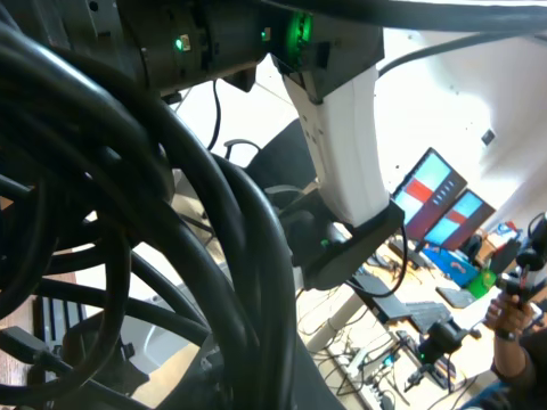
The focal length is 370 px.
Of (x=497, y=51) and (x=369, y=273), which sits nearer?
(x=369, y=273)

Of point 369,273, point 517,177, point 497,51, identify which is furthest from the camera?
point 517,177

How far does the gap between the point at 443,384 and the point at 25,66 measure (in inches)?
47.26

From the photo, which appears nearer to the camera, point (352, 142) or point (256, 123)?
point (352, 142)

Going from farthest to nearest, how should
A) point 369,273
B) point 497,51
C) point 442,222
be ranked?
point 497,51
point 442,222
point 369,273

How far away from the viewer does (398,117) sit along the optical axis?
3.636 m

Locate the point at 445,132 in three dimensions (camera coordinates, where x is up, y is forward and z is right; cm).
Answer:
(72.4, 374.6, 171.5)

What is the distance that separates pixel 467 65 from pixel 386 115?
873 mm

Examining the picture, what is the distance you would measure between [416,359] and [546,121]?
148.78 inches

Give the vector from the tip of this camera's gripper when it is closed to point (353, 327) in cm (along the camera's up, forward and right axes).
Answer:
(-43.8, 133.6, 31.2)

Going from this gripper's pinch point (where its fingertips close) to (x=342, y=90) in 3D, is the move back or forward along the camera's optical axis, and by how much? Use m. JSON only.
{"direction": "forward", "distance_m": 0.173}

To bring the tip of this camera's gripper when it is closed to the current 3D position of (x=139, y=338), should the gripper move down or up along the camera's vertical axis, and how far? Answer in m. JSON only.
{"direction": "down", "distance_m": 0.099}

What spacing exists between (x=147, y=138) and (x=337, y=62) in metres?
0.195

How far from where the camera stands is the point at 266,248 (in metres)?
0.083

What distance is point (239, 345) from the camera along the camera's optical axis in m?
0.072

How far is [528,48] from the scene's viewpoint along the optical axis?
3.490 m

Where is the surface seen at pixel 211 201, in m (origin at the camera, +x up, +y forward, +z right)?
(0.001, 0.084, -0.014)

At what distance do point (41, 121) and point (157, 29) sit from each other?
11.6 centimetres

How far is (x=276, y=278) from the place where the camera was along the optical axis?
0.080 metres

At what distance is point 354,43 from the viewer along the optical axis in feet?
0.786

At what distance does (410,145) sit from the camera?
147.27 inches

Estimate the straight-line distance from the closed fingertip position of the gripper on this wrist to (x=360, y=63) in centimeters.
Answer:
21.7

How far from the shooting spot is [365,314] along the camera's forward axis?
140.3 centimetres

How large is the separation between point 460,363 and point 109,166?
4.409 ft

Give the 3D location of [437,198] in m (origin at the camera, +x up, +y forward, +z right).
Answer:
(0.026, 1.550, 0.676)

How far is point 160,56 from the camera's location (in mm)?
178

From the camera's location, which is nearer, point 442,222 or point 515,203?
point 442,222
